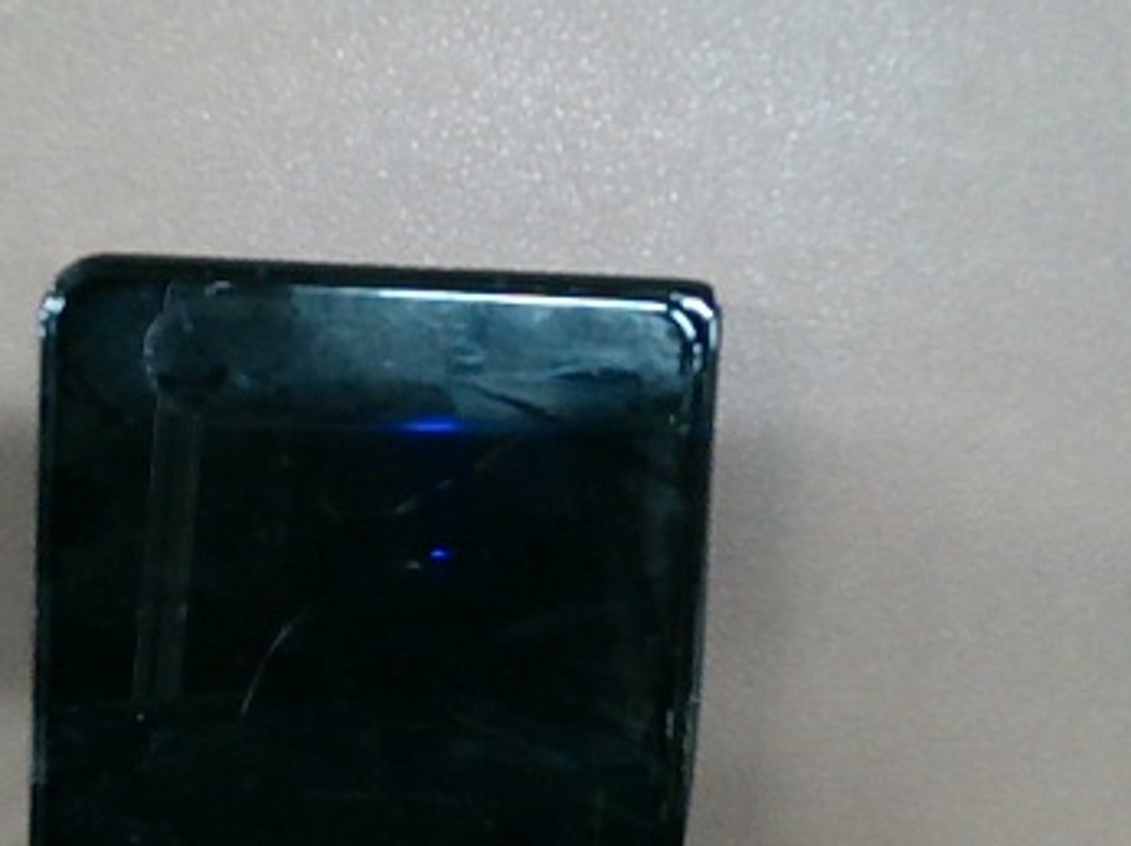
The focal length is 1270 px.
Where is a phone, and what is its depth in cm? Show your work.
Position in the image: (377, 517)
Edge pixels: (36, 731), (689, 749)
Apparent size = sqrt((689 - 36)^2 + (749 - 731)^2) = 653 px
True size: about 6.9 cm
Distance = focal length * true size / apparent size = 1270 * 6.9 / 653 = 13.4 cm
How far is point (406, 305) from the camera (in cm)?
13.0
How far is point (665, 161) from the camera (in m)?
0.14
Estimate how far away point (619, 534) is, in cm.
13.1
